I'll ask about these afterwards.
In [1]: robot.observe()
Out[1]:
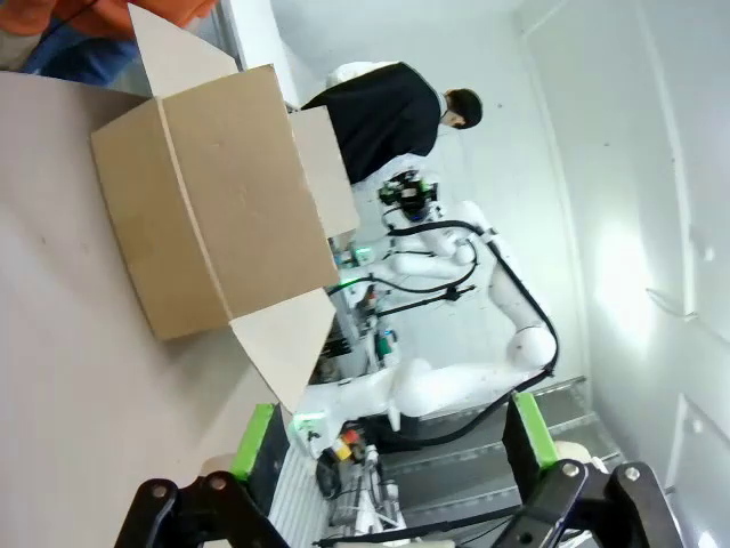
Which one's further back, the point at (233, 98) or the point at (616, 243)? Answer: point at (616, 243)
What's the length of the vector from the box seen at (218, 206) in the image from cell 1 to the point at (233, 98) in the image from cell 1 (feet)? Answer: 0.4
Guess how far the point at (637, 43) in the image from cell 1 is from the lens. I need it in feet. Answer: 5.3
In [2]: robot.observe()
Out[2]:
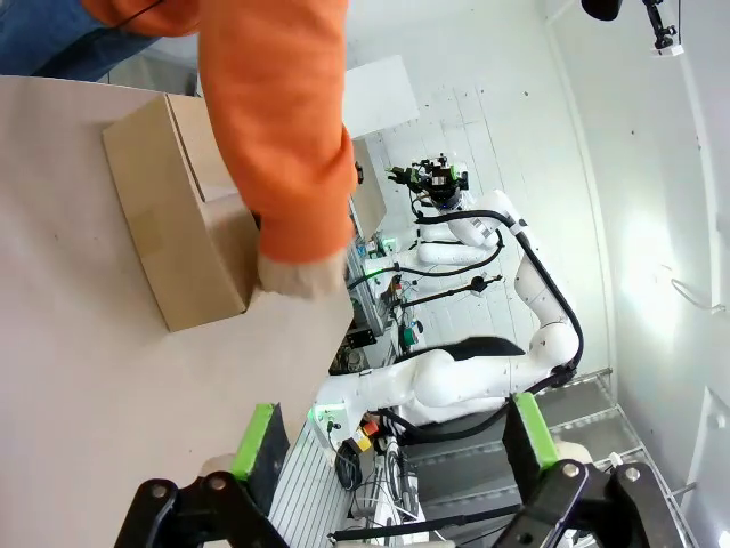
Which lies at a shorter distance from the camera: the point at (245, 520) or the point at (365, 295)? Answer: point at (245, 520)
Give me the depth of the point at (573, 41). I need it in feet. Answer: 8.2
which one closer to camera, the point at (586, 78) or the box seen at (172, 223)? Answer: box seen at (172, 223)
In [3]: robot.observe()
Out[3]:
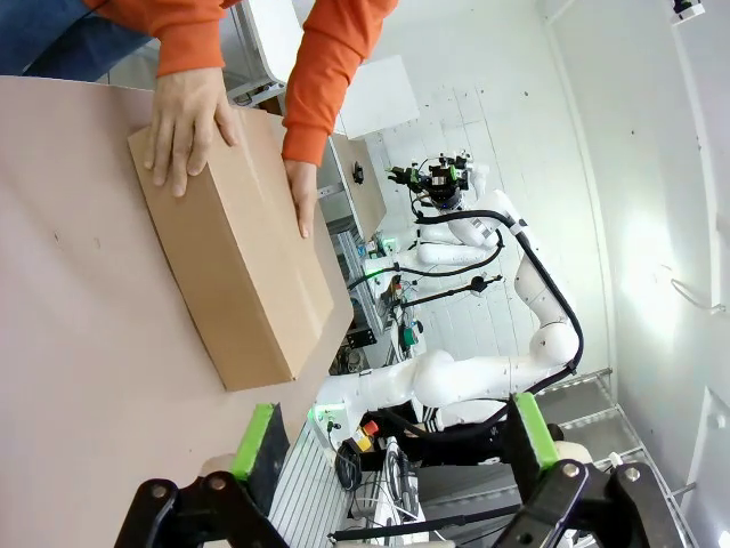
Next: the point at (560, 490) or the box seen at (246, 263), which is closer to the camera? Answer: point at (560, 490)
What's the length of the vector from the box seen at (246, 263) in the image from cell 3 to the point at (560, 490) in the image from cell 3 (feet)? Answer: 1.4
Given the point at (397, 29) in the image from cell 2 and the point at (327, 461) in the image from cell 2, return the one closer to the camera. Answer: point at (327, 461) in the image from cell 2
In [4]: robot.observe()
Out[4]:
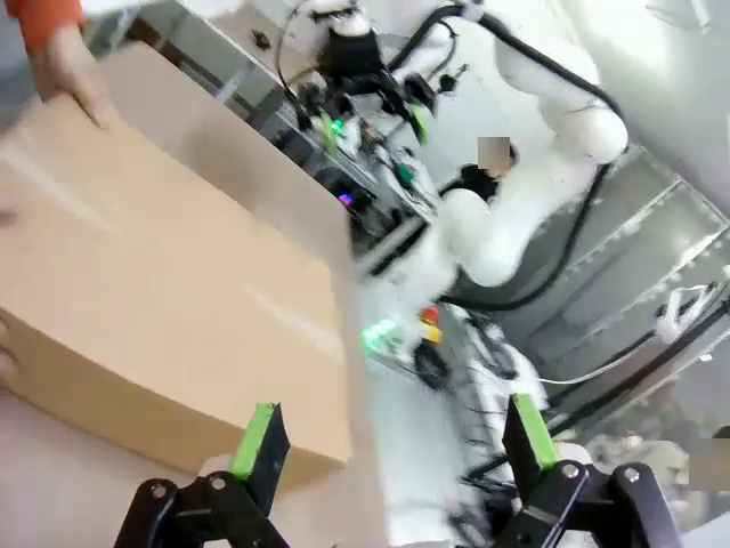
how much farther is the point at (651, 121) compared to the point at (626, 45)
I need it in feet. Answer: 1.5
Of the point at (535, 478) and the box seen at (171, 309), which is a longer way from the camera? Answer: box seen at (171, 309)
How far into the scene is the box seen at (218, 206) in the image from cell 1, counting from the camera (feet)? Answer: 1.3
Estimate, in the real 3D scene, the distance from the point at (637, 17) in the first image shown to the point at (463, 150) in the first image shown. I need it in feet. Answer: 6.1
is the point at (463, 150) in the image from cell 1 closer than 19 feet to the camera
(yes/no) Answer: yes
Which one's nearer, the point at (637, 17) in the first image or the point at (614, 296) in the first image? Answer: point at (637, 17) in the first image
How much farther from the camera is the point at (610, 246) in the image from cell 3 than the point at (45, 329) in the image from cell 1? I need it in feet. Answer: 9.1
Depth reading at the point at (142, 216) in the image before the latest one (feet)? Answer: 1.4
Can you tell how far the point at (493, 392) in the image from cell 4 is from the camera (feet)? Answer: 3.4
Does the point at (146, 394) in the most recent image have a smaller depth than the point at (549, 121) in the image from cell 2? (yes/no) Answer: yes
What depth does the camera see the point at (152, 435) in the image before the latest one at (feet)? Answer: 1.2
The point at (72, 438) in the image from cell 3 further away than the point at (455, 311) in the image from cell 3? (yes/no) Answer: no
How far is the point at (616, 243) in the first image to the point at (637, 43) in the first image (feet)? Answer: 4.8
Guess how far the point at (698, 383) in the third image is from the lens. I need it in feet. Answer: 6.6
